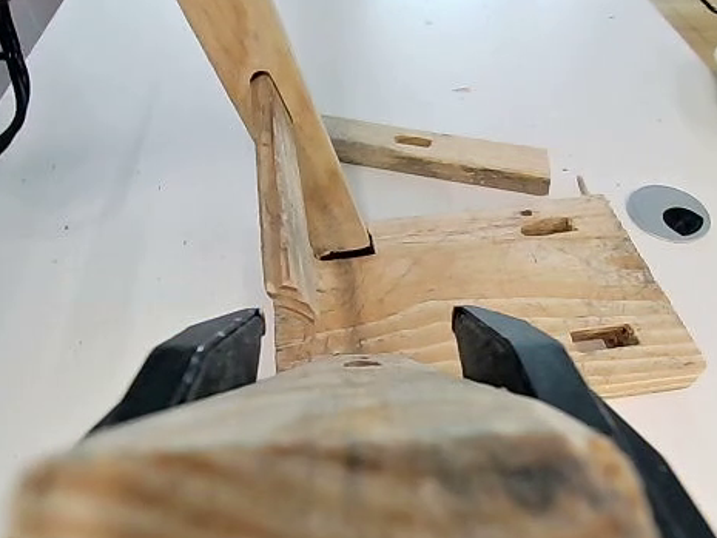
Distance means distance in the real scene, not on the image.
Tell me the distance between the spot at (523,378) and the spot at (625,221). Roughly is fine. 335 mm
Tell me the distance between the spot at (238,301) and the spot at (108,227). Roughly is fine. 134 mm
Tell me the distance between the spot at (306,127) and the spot at (164,353). Roughly is fine. 184 mm
What's the depth of the spot at (238,301) in this frame? Roughly is fine. 315 mm
Do you think the spot at (306,127) or the spot at (625,221) is closer to the camera? the spot at (306,127)
